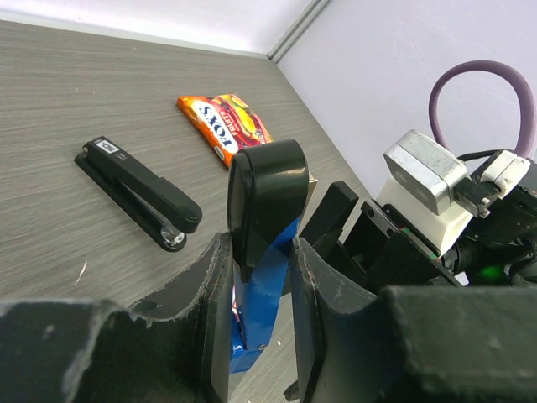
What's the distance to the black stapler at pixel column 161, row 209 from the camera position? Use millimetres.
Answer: About 346 millimetres
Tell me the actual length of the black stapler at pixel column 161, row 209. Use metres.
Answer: About 0.139 metres
